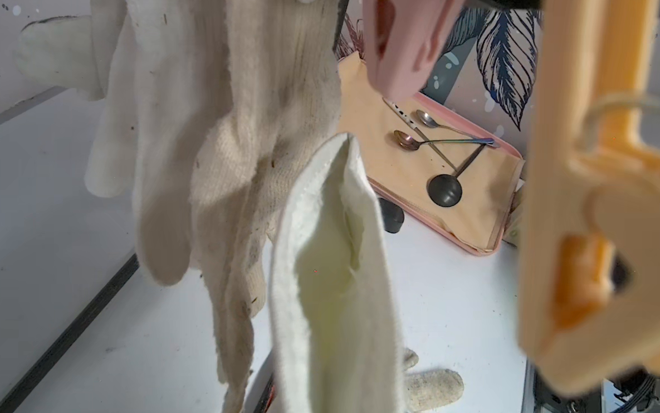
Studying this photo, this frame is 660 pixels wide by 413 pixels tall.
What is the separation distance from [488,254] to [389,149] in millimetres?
209

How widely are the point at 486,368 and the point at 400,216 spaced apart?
19.6cm

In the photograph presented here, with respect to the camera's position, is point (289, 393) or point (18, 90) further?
point (18, 90)

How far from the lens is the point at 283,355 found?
0.070 m

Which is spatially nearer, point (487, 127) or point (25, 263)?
point (25, 263)

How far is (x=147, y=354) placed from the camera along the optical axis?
1.193ft

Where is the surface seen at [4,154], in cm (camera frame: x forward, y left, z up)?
(44.6, 40.1, 6.1)

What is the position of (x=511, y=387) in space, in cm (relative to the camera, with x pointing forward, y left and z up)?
(44.2, -20.3, -18.9)

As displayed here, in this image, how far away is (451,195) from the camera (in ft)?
1.883

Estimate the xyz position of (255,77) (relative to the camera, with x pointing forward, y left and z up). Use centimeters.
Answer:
(13.4, 2.7, 4.4)

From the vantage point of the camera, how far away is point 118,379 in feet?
1.138

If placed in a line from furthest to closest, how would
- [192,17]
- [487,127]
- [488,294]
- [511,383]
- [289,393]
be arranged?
[487,127]
[488,294]
[511,383]
[192,17]
[289,393]

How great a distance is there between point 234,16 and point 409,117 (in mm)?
587

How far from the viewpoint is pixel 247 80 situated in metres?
0.133

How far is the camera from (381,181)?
0.562 meters

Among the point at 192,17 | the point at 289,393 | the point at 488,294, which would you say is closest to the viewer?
the point at 289,393

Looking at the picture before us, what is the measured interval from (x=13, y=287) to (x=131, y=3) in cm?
36.3

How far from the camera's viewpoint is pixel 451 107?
2.369 feet

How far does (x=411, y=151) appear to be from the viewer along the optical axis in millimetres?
624

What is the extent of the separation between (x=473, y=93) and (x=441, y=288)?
37.2cm

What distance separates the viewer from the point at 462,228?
54.9cm

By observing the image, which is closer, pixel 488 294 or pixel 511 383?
pixel 511 383

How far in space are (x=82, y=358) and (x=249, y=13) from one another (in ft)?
1.180
